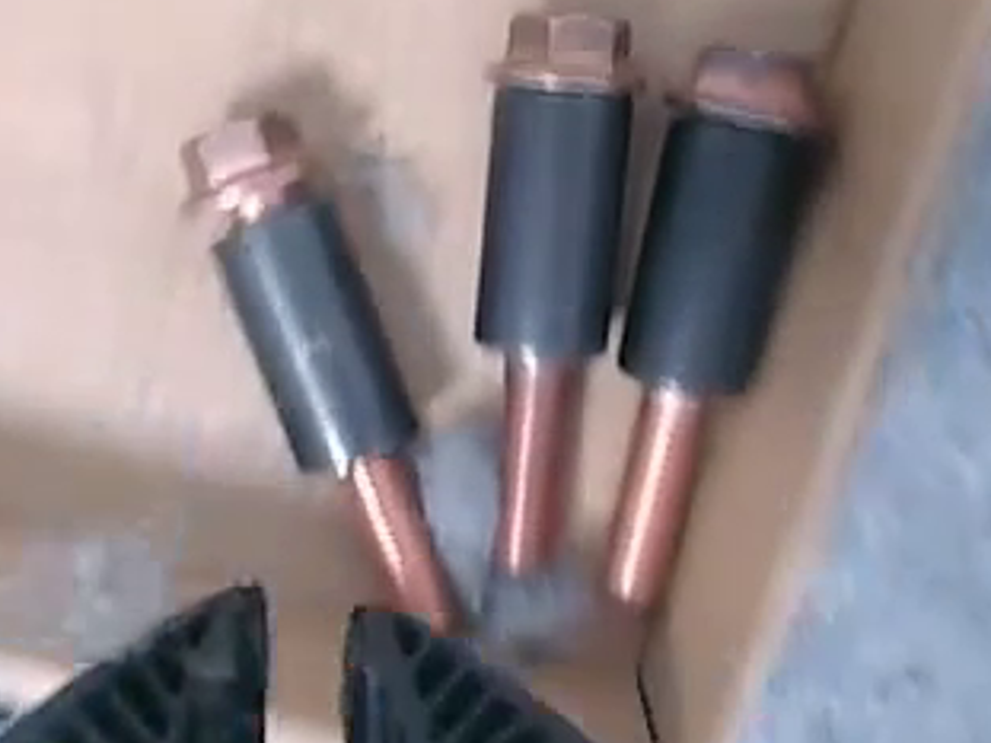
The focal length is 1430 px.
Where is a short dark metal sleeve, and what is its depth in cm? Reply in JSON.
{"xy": [731, 202], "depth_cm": 18.3}
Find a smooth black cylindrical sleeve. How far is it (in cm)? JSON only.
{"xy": [297, 288], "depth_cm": 19.1}
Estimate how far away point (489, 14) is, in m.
0.199
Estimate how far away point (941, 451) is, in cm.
20.3
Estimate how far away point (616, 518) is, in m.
0.203
